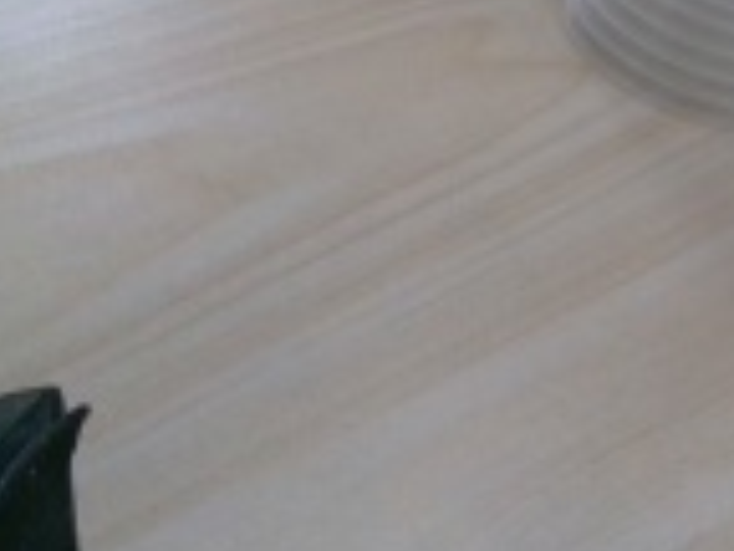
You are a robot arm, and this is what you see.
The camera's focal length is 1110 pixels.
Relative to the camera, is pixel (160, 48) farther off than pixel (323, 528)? yes
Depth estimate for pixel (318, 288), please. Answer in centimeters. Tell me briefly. Estimated at 18.6cm.
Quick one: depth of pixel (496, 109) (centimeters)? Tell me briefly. 22.1cm, roughly.
